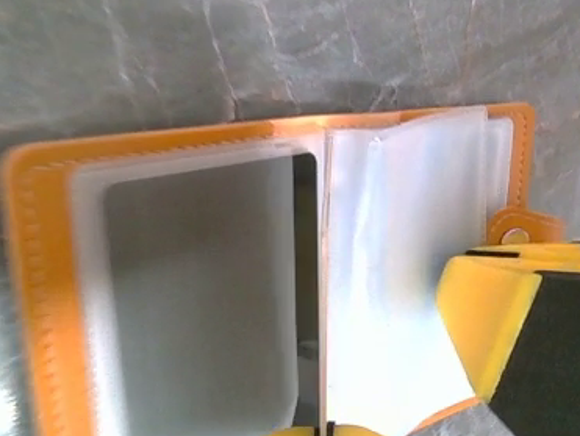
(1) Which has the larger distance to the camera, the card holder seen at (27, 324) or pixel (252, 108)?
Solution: pixel (252, 108)
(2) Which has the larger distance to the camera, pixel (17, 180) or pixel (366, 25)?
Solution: pixel (366, 25)
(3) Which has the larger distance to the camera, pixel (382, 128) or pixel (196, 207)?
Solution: pixel (382, 128)
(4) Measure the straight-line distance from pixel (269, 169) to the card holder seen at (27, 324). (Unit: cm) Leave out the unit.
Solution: 5.9
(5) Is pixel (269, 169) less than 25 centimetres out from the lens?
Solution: yes
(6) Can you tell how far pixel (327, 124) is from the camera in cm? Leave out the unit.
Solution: 15.0
